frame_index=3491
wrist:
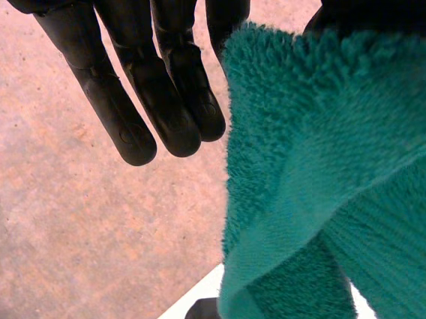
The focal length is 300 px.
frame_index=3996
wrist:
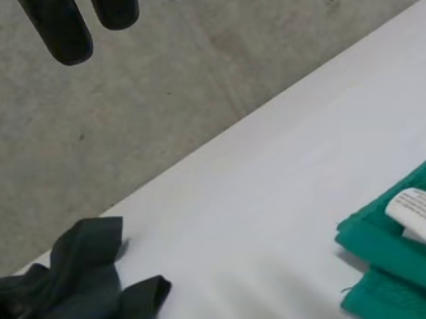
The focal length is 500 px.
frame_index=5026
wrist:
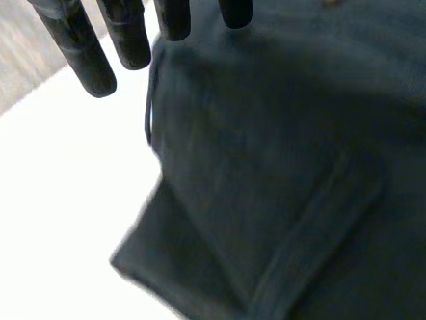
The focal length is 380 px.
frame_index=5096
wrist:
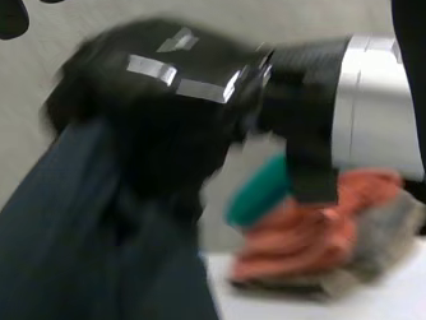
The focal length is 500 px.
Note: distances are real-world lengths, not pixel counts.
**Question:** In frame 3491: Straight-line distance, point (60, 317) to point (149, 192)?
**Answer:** ~29.5 cm.

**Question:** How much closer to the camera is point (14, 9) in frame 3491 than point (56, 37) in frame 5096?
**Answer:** 28.1 cm.

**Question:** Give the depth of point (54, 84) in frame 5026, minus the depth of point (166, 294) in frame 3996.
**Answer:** 17.9 cm.

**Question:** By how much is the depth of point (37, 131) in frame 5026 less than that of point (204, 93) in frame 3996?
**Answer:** 29.5 cm.

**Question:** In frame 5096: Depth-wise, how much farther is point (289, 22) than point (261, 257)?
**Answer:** ~89.7 cm.

